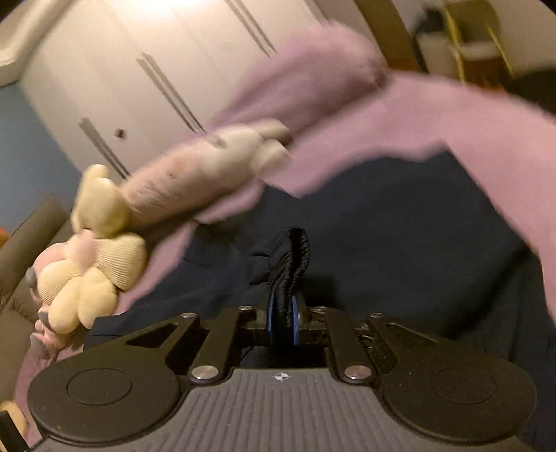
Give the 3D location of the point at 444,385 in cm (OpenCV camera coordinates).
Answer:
(3.8, 3.5, 4.5)

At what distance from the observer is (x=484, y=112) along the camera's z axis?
289 mm

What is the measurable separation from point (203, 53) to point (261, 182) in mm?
1655

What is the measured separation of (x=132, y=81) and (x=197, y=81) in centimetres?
55.6

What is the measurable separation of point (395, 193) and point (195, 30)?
2002 millimetres

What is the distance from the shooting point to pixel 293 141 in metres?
0.611

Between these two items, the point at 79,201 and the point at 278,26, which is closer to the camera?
the point at 79,201

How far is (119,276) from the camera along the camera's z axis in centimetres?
55.9

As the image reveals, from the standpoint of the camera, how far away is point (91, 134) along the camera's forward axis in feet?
5.627

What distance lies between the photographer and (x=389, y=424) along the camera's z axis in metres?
0.038

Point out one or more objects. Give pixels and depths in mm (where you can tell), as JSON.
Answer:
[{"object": "garment", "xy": [399, 243], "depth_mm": 198}, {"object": "elastic cuff", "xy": [294, 264]}, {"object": "bed", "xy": [468, 115], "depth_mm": 307}]

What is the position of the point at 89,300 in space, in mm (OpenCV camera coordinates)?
(-498, 169, 520)

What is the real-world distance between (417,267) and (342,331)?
0.401ft

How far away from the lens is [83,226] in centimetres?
63.2

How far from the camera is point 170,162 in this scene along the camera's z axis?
0.568m

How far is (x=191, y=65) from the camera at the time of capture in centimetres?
154.8

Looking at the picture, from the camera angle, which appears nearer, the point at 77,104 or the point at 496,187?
the point at 496,187

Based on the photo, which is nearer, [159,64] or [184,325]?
[184,325]
